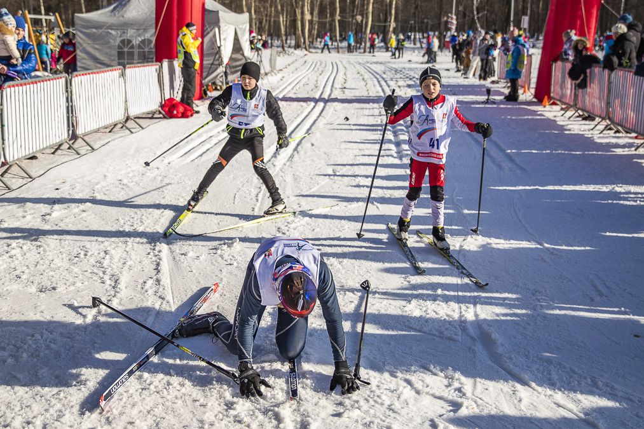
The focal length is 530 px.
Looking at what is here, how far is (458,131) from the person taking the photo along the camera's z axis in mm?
10672

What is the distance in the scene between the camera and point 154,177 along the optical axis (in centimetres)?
755

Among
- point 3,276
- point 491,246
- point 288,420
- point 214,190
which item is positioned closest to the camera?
point 288,420

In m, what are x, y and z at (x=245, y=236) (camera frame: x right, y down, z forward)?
(-0.82, 0.24, 5.65)

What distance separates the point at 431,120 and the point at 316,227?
5.77ft

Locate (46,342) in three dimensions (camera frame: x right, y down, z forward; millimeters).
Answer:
(-1939, 900, 3713)

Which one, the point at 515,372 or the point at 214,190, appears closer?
the point at 515,372

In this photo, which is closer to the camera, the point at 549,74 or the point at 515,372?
the point at 515,372

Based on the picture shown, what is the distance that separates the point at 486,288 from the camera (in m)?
4.66

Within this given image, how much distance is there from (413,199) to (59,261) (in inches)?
138

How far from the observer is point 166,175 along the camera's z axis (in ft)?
25.1

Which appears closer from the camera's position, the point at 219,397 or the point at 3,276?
the point at 219,397

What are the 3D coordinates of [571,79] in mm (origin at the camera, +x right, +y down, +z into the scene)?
(5294, -2877, 11195)

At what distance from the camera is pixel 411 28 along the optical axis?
72812 millimetres

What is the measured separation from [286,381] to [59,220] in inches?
150

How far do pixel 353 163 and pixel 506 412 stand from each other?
567cm

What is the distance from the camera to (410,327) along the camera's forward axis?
405 cm

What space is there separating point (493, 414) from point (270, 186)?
3804mm

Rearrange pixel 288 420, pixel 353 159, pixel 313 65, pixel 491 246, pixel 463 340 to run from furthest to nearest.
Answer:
pixel 313 65 → pixel 353 159 → pixel 491 246 → pixel 463 340 → pixel 288 420

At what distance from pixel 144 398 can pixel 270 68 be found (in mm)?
22750

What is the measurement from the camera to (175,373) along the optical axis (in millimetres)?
3453

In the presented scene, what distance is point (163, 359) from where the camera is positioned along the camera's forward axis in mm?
3594

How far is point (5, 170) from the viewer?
7.30 m
